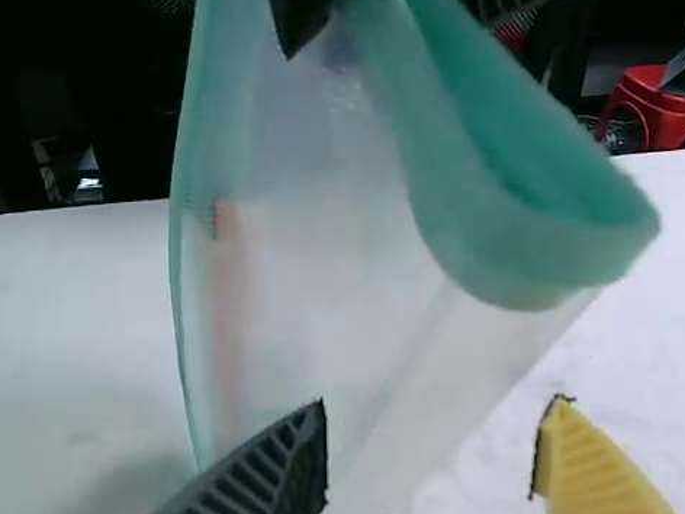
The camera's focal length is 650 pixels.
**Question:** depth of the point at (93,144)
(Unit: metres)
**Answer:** 0.640 m.

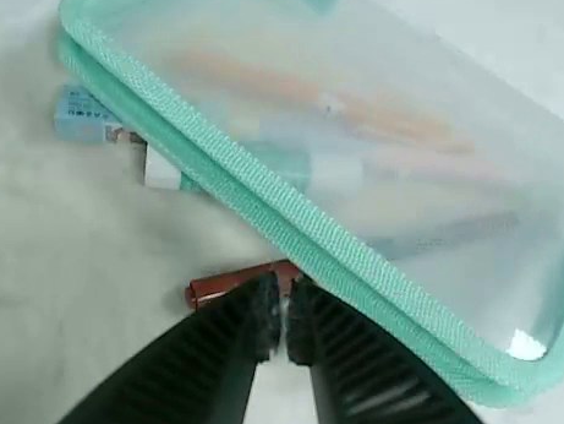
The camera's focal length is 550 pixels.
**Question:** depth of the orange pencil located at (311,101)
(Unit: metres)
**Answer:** 0.243 m.

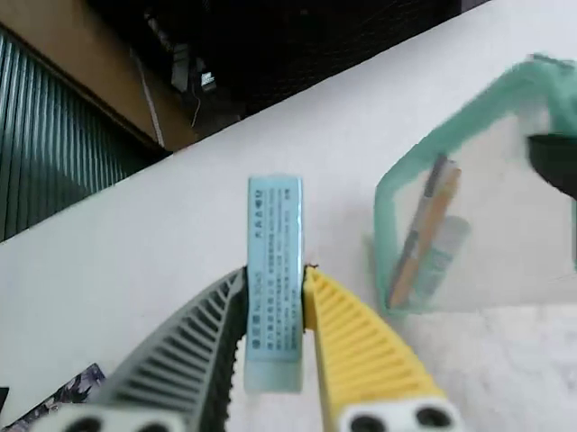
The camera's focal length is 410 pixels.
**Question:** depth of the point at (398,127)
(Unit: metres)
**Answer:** 0.477 m.

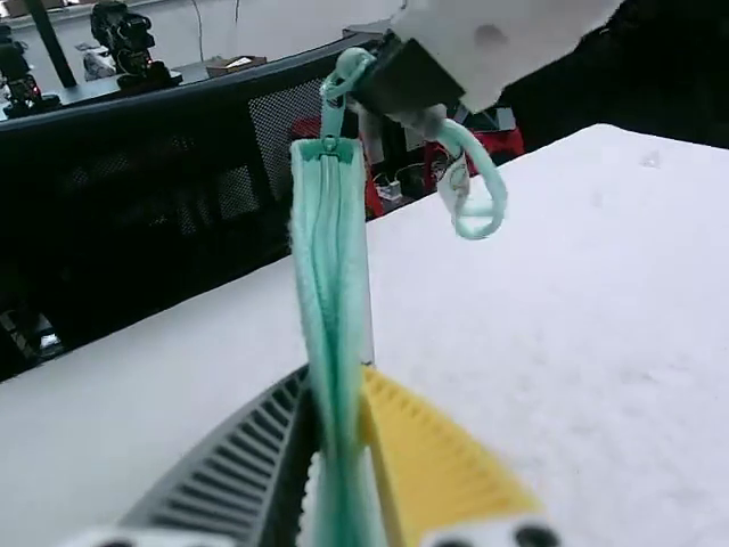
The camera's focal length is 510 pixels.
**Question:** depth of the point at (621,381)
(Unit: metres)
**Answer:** 0.337 m.

